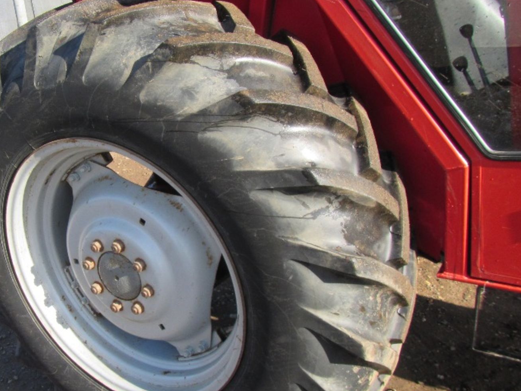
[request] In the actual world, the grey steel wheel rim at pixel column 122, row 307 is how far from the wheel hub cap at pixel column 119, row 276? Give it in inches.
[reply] 3.8 inches
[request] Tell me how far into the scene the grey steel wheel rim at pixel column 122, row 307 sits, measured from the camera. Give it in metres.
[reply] 2.114 metres
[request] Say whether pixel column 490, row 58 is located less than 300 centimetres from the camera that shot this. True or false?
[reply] true
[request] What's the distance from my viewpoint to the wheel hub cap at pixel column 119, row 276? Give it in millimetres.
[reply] 2083 millimetres
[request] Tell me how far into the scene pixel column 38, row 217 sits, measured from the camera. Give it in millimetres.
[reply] 2204 millimetres
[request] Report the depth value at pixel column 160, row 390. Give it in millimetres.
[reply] 2087 millimetres
